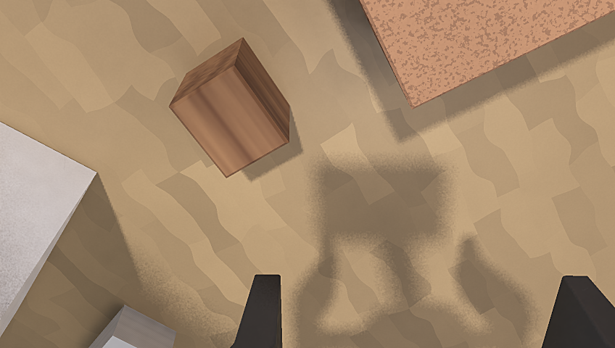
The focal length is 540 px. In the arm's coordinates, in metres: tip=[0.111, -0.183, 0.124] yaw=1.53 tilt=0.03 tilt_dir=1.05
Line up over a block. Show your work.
Block: at (233, 109)
Spot straight below the gripper: (357, 103)
Error right in the image ≈ -0.046 m
Error up in the image ≈ 0.013 m
Image right, in the arm's axes = (cos(yaw), sin(yaw)) = (cos(1.53), sin(1.53)) = (0.041, 0.999)
Image up, in the arm's axes = (-sin(yaw), cos(yaw)) = (-0.999, 0.041)
Move = error right · image right + error up · image up = -0.046 · (0.041, 0.999) + 0.013 · (-0.999, 0.041) = (-0.015, -0.045) m
Goal = tip + move = (0.111, -0.183) + (-0.015, -0.045) = (0.096, -0.228) m
Distance to move = √((-0.015)² + (-0.045)²) = 0.047 m
Lined up already (within 0.02 m)? 0.047 ≥ 0.02, so no
